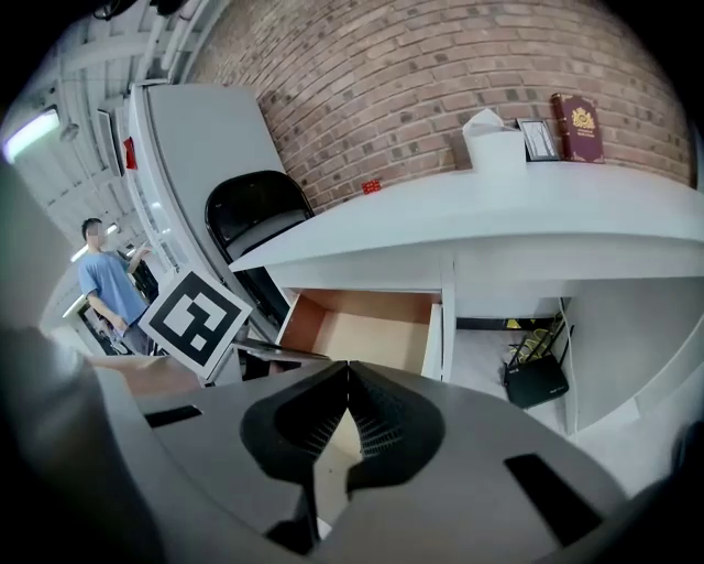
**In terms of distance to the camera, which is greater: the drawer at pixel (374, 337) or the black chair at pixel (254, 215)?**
black chair

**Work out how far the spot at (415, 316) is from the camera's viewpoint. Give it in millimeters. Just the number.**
222

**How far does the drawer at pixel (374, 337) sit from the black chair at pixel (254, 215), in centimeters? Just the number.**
49.6

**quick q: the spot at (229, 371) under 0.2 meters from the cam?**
yes

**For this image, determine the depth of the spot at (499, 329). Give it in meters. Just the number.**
0.557

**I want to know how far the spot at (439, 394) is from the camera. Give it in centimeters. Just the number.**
6.1

